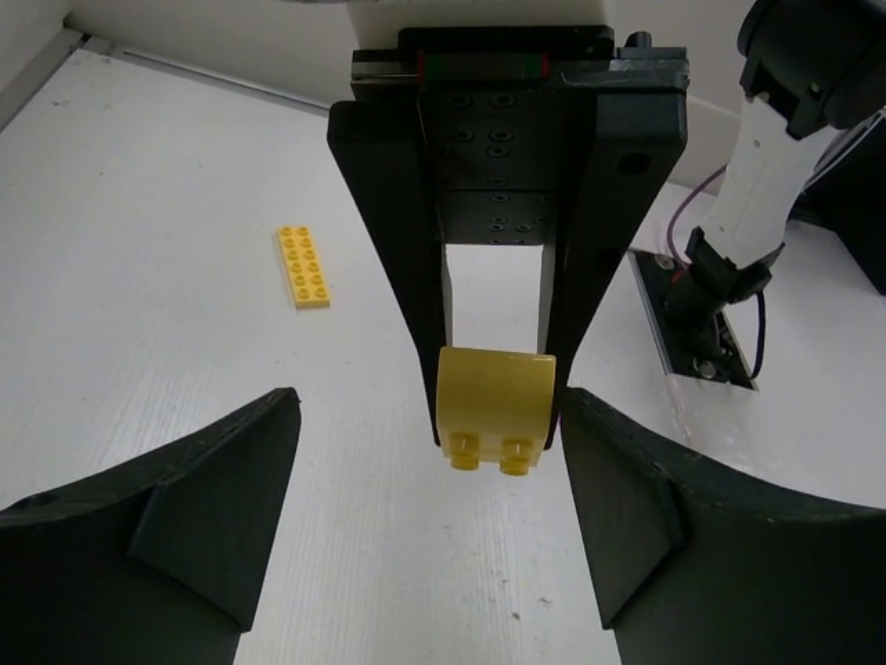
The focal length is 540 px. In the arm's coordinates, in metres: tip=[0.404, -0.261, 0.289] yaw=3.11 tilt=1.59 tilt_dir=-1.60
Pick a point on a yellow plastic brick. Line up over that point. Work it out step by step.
Yellow plastic brick: pixel (493, 394)
Going straight down, the gripper lands at: (318, 624)
Error right in the picture ≈ 0.018 m
Error up in the picture ≈ 0.001 m
Picture right, in the arm's axes = (cos(yaw), sin(yaw)) = (cos(3.11), sin(3.11)) = (-1.000, 0.032)
Picture up, in the arm's axes = (-sin(yaw), cos(yaw)) = (-0.032, -1.000)
Move = error right × picture right + error up × picture up = 0.018 × (-1.000, 0.032) + 0.001 × (-0.032, -1.000) = (-0.018, 0.000) m
New position = tip + move = (0.404, -0.261) + (-0.018, 0.000) = (0.386, -0.261) m
Length of the move = √((-0.018)² + 0.000²) = 0.018 m
Lined up to begin with (within 0.02 m)? 0.018 < 0.02, so yes
